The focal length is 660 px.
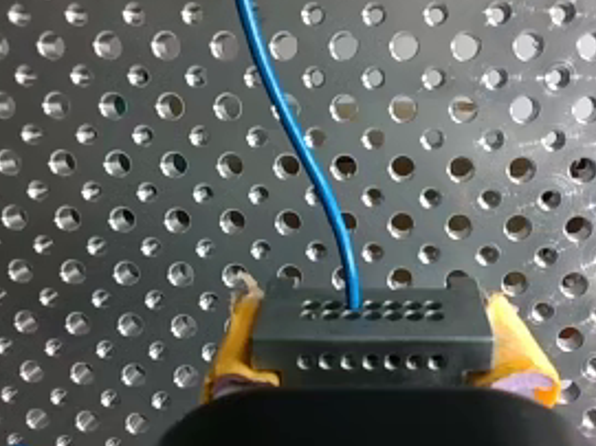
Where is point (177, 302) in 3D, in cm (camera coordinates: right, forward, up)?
(-4.4, 24.8, -2.9)

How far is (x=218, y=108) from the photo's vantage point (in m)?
0.23

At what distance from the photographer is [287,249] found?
9.33 inches

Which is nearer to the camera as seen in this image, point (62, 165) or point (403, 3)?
point (403, 3)

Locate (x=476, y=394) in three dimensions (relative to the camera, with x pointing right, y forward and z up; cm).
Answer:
(2.2, 8.0, -2.1)

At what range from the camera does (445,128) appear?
21.9 centimetres

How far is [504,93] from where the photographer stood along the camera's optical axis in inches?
8.40

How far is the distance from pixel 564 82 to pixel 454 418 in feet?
0.55

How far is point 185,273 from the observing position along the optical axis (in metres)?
0.25

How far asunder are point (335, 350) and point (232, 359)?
1.9 centimetres

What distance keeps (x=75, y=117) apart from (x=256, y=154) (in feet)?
0.21

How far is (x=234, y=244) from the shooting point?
9.45 inches

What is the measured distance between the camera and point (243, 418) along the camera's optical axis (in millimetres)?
80

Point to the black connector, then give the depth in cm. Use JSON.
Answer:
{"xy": [372, 328], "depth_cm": 11.0}

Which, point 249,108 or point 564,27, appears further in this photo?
point 249,108

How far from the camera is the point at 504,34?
210mm

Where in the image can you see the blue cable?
(276, 93)

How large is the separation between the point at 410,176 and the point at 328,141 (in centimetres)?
3.1

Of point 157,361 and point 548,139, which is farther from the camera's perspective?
point 157,361
